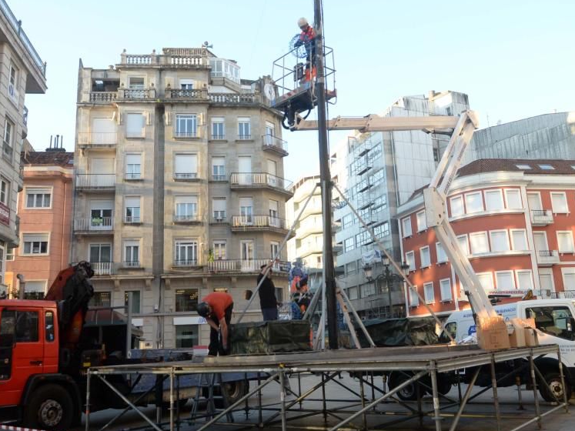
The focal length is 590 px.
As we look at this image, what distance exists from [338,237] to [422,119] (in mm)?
60568

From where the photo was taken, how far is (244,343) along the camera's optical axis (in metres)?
11.2

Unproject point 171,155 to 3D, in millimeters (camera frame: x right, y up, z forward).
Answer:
(-8440, 4338, 43102)

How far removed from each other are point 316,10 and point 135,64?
112 feet

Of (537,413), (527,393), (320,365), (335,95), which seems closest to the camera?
(320,365)

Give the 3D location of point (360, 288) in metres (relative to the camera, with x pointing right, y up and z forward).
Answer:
(8.17, -8.12, 66.76)

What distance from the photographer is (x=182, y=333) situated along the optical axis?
135ft

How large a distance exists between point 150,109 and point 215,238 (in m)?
10.6

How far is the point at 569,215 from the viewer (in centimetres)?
4546

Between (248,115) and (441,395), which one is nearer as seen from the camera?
(441,395)

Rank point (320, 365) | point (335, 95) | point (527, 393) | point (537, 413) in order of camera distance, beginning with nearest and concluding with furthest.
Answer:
point (320, 365)
point (537, 413)
point (335, 95)
point (527, 393)

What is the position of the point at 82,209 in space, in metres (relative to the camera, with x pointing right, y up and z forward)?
(-14.44, 0.42, 42.02)

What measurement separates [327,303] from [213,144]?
3346 cm

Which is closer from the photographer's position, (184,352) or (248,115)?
(184,352)

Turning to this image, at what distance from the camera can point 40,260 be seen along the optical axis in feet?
132

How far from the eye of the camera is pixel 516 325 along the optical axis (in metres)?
10.8

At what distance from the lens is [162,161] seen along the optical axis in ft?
142

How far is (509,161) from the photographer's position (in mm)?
47673

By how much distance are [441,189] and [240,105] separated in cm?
3450

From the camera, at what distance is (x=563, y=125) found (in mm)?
54214

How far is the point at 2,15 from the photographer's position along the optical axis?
2677 centimetres

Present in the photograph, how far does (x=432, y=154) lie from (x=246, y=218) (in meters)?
28.1

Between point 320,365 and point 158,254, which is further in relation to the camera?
point 158,254
